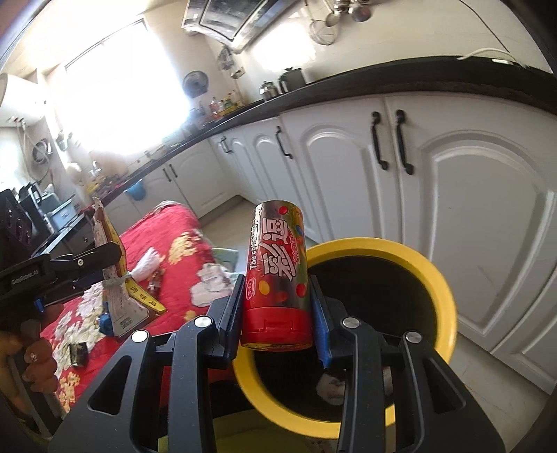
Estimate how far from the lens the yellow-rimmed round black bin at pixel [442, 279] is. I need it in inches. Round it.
7 inches
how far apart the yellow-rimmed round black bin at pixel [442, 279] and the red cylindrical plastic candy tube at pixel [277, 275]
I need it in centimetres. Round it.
22 centimetres
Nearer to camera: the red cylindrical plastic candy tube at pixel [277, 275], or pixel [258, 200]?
The red cylindrical plastic candy tube at pixel [277, 275]
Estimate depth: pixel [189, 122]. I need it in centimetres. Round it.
189 centimetres
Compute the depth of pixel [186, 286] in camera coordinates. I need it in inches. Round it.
11 inches
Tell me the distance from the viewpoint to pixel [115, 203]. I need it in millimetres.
1401 millimetres
